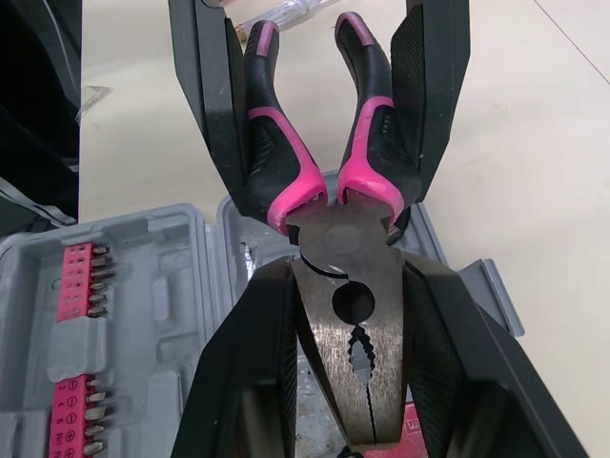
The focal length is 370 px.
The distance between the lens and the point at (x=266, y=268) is 85 mm.
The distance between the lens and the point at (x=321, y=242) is 84 mm.
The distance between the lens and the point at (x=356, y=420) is 73 mm.
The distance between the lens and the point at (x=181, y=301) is 212 mm.
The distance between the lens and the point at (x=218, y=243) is 223 mm.
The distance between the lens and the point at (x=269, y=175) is 98 mm.
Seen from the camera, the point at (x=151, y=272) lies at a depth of 223 mm.
